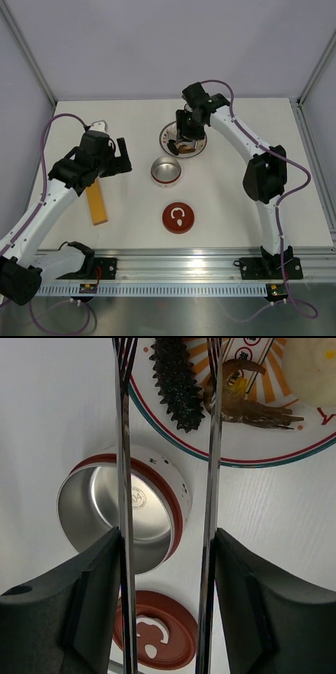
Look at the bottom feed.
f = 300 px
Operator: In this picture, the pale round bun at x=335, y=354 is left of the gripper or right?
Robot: Going by the photo, right.
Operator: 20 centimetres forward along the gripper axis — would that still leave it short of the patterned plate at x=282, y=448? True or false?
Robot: False
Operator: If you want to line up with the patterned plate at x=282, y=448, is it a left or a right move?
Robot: Easy: right.
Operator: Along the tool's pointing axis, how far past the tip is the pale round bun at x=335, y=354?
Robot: Close to 86 millimetres.
